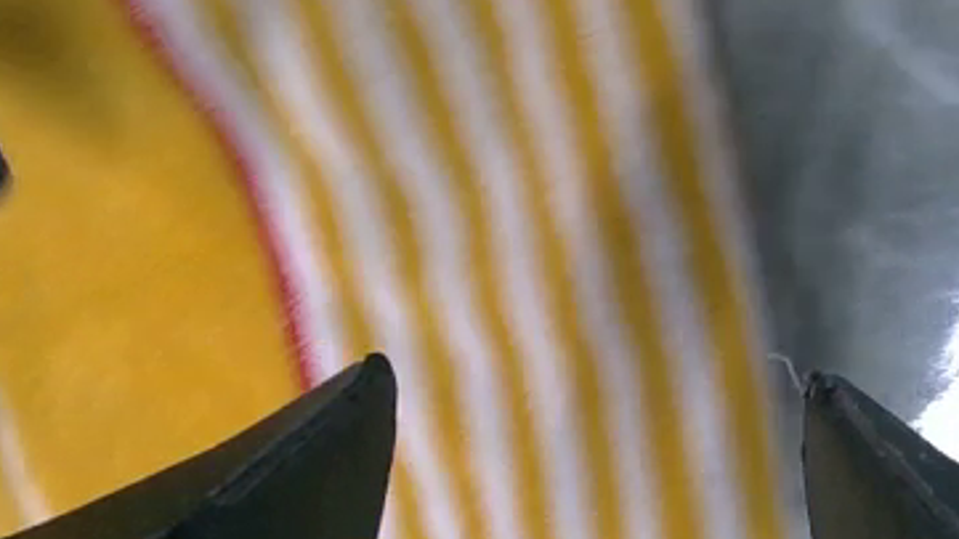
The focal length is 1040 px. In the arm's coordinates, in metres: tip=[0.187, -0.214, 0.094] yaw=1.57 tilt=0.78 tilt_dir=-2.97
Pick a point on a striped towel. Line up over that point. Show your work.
Striped towel: pixel (341, 80)
Going straight down, the gripper lands at: (661, 319)
Gap right in the image ≈ -0.067 m
Gap up in the image ≈ 0.047 m
Image right, in the arm's axes = (cos(yaw), sin(yaw)) = (cos(1.57), sin(1.57)) = (0.001, 1.000)
Image up, in the arm's axes = (-sin(yaw), cos(yaw)) = (-1.000, 0.001)
Move = gap right × image right + gap up × image up = -0.067 × (0.001, 1.000) + 0.047 × (-1.000, 0.001) = (-0.047, -0.067) m
Goal = tip + move = (0.187, -0.214) + (-0.047, -0.067) = (0.140, -0.281) m
Length of the move = √((-0.047)² + (-0.067)²) = 0.082 m
Lined up to begin with (within 0.02 m)? 0.082 ≥ 0.02, so no
